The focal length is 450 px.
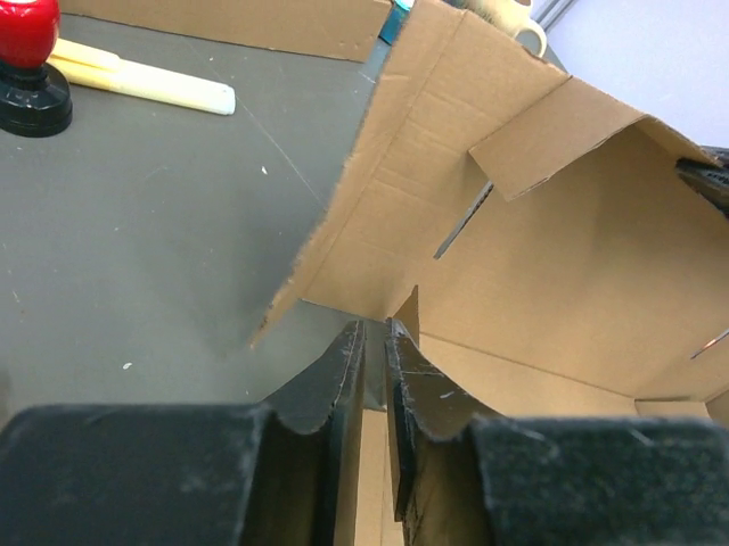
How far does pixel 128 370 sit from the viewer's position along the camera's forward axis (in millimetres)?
215

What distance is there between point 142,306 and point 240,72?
21.3 centimetres

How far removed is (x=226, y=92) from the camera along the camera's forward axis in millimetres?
315

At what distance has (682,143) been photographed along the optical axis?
0.611 ft

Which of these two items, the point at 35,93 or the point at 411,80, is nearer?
the point at 411,80

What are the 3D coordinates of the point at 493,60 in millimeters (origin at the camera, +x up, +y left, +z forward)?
(96, -56, 199)

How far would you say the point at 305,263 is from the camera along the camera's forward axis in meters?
0.247

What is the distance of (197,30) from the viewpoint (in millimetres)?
337

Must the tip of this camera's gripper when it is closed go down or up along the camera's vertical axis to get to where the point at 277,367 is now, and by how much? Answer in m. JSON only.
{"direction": "down", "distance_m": 0.034}

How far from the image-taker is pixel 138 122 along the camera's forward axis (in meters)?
0.282

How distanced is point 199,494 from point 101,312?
22.6cm

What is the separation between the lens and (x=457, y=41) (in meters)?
0.191

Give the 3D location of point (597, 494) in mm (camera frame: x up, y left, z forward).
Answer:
(-15, -15, 30)

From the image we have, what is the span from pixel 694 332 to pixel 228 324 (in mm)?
325

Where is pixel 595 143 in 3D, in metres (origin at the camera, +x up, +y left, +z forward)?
(0.051, -0.088, 0.173)

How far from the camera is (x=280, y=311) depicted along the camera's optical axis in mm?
262

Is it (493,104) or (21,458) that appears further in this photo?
(493,104)

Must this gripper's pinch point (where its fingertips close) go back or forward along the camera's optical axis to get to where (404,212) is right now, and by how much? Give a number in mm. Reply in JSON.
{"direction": "forward", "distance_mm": 94}

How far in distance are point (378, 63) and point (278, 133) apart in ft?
0.578

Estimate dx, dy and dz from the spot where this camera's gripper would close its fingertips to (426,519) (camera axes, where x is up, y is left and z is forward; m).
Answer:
(-0.017, -0.007, -0.085)

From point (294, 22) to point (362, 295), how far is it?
24.5 cm

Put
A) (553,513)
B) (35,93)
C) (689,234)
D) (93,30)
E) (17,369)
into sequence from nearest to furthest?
(553,513), (17,369), (35,93), (689,234), (93,30)

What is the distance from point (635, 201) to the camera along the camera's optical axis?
0.804ft

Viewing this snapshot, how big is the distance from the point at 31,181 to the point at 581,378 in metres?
0.394

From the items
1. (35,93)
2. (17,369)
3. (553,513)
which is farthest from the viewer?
(35,93)

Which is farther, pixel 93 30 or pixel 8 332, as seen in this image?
pixel 93 30

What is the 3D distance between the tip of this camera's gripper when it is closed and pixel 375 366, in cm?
13.6
